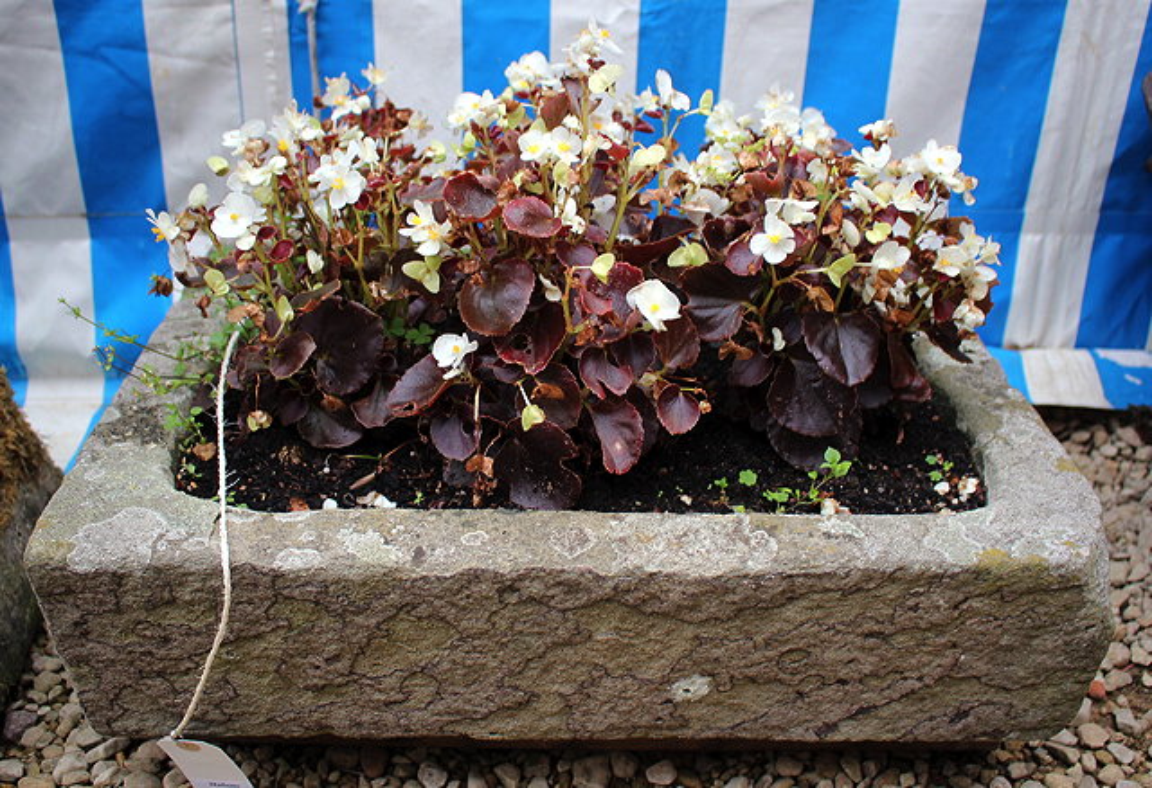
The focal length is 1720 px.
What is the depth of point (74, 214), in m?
1.659
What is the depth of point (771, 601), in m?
1.125
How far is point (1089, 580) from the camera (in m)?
1.126
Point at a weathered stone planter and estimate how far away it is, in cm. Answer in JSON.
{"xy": [585, 605], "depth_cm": 112.3}
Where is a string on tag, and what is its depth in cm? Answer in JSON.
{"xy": [224, 544], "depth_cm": 110.7}
